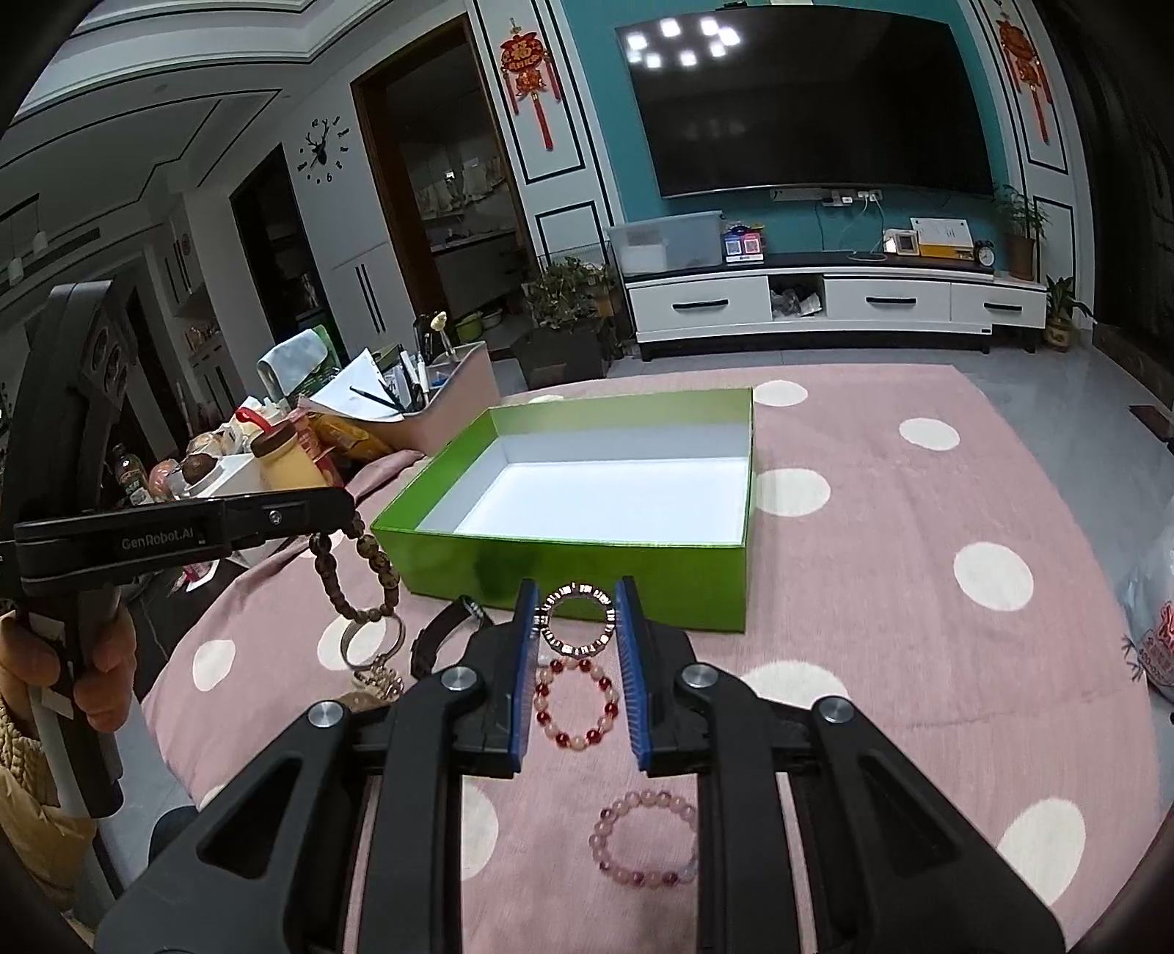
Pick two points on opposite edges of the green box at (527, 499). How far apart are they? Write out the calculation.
Actual span ≈ 29.2 cm
Endpoints: (399, 494), (748, 510)
Apparent span = √((748 − 399)² + (510 − 494)²) = 349 px
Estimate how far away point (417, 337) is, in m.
0.634
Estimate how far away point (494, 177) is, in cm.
344.5
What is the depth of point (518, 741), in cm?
7.0
